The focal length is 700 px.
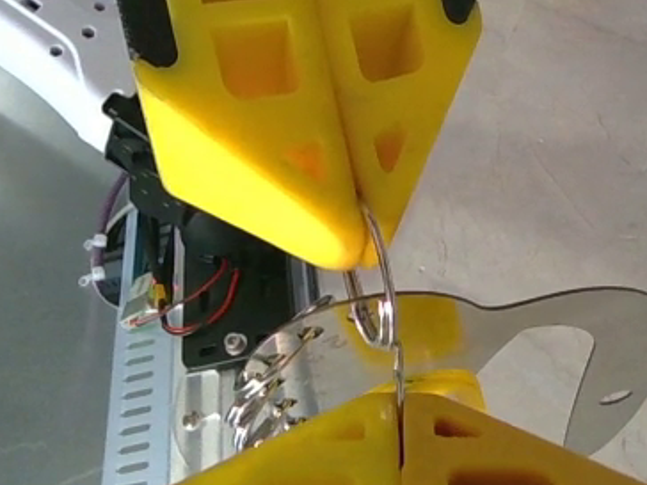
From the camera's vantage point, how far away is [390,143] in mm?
96

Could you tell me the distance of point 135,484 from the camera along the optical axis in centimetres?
41.6

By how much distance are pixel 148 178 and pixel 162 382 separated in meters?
0.137

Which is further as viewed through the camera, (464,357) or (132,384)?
(132,384)

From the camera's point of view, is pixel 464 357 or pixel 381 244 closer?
pixel 381 244

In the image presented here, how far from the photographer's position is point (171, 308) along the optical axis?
0.458m

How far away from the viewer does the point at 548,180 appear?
1.485 ft

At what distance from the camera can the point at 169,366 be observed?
0.450 metres

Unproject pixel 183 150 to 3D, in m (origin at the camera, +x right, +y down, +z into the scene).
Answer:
(-0.019, -0.013, 0.097)

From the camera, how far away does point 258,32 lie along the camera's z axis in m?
0.092

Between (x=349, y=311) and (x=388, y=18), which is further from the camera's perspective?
(x=349, y=311)

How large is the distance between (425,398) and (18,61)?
344mm

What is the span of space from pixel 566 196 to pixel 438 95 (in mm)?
375

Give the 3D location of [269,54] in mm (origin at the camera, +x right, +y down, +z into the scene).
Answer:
(-7, -26, 95)

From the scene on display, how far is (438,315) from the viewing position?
117 millimetres

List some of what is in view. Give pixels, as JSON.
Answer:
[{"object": "flat silver plate", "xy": [541, 331]}]

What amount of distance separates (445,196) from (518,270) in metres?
0.074

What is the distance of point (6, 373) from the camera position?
0.478 metres
